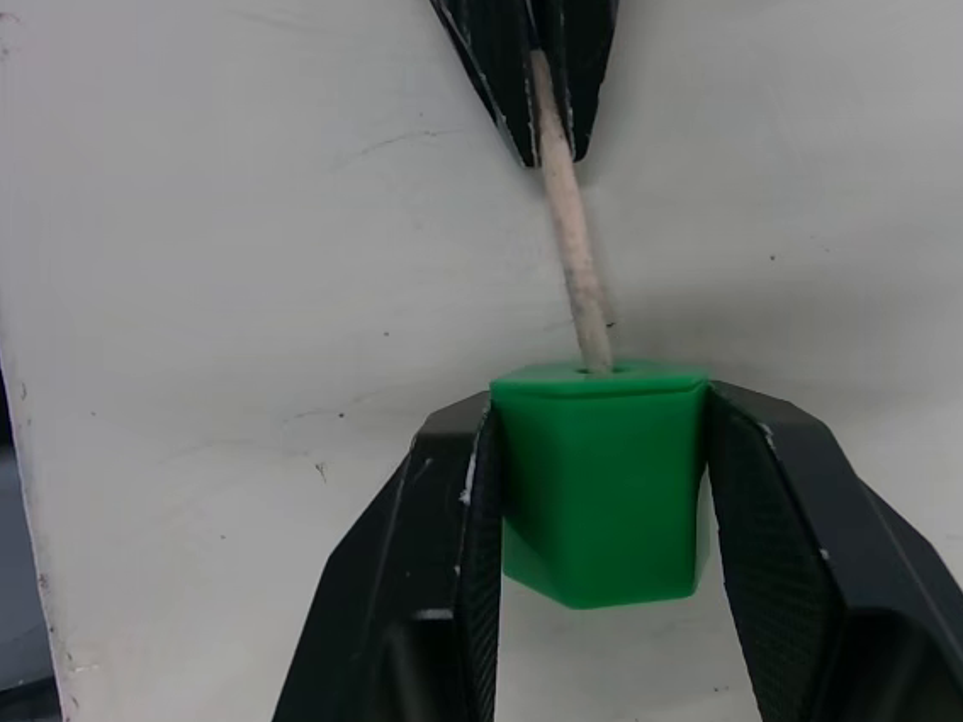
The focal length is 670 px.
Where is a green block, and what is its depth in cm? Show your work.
Position in the image: (603, 449)
Endpoints: (599, 377), (608, 604)
Apparent size = √((608 − 599)² + (604 − 377)²) = 227 px
Real size ≈ 3.1 cm
Distance from the camera = focal length × real size ÷ apparent size = 670 × 3.1 ÷ 227 = 9.1 cm
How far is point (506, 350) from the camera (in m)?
0.107
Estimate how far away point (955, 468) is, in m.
0.110
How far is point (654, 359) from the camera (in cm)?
10.5
